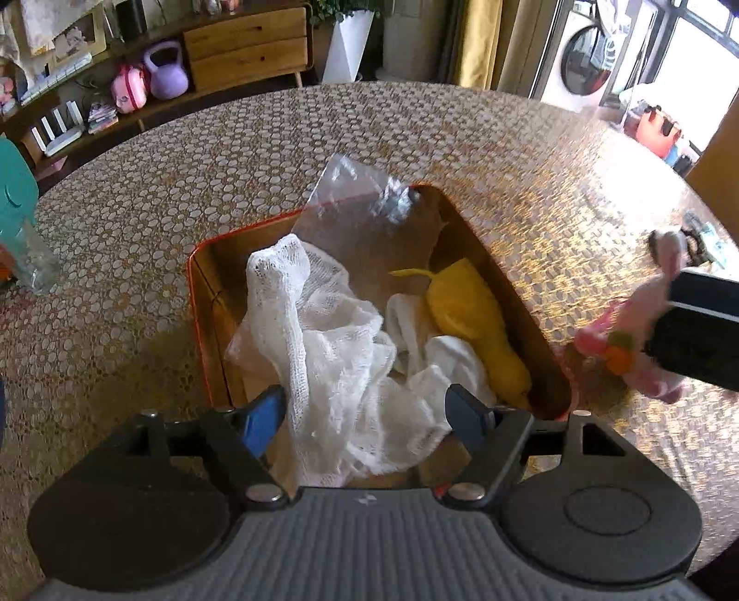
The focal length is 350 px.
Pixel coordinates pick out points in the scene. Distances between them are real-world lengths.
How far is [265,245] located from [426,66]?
163.2cm

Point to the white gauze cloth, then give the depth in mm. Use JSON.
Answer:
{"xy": [333, 351], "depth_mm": 159}

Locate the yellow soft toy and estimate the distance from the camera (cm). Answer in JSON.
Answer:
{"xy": [471, 319], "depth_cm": 20.7}

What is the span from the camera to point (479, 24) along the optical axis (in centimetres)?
102.3

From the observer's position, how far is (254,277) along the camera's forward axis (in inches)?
6.21

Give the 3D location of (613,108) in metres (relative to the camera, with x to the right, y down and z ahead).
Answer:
(1.764, -1.417, 1.668)

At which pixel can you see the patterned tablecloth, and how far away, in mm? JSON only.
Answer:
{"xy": [185, 185], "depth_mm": 324}

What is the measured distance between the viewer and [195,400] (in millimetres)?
210

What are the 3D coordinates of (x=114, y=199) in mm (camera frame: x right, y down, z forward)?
(-297, -129, 315)

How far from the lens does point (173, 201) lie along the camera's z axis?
0.310m

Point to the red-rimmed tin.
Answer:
(203, 323)

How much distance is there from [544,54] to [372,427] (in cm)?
173.0

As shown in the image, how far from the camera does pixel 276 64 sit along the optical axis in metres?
1.165

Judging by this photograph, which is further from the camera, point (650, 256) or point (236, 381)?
point (650, 256)

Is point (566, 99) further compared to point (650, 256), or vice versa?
point (566, 99)

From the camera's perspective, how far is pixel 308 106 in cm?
41.5

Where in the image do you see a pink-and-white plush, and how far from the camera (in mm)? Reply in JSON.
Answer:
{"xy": [647, 333], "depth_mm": 179}

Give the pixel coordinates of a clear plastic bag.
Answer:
(365, 203)

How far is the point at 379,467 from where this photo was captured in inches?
6.00

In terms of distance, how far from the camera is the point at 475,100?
0.460m

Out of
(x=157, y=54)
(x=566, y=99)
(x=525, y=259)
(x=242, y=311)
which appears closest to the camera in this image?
(x=242, y=311)

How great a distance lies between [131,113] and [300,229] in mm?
1480

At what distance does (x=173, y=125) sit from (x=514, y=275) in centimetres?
48.7
